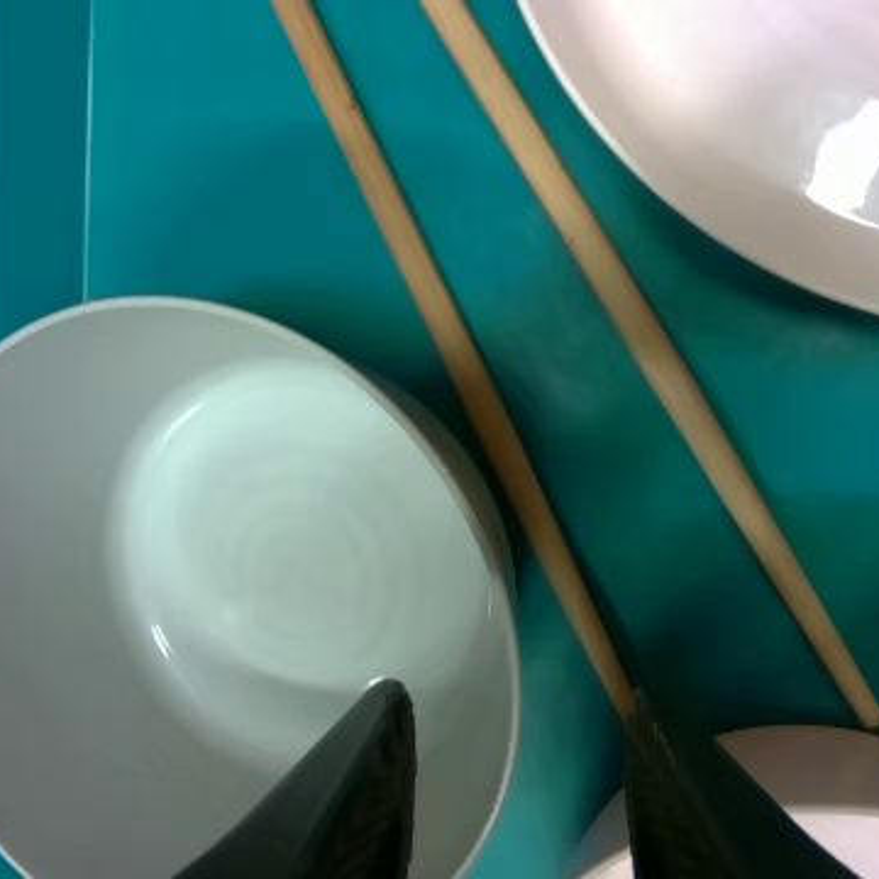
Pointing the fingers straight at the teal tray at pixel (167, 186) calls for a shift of 0.076 meters left and 0.049 meters up.
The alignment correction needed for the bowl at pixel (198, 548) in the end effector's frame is 0.073 meters left and 0.027 meters down.
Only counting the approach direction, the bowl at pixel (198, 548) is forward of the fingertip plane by 0.081 meters.
